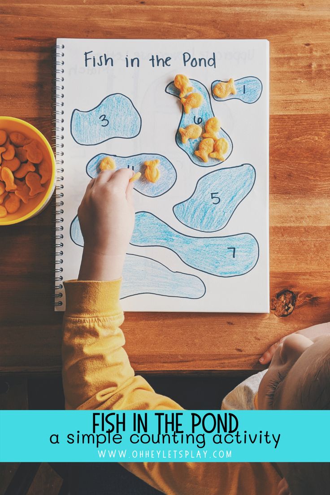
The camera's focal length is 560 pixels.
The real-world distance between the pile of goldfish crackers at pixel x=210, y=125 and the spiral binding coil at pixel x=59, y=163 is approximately 0.16 meters.
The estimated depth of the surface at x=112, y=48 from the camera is 0.58 meters.
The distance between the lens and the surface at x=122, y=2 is 0.58 meters.
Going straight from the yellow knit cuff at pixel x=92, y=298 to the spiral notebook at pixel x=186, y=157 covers 0.18 meters.
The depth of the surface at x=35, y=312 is 0.57 meters.
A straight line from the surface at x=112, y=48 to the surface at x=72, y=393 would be 0.35 meters long.
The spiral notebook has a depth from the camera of 0.58 meters.
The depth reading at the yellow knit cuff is 0.53 meters.
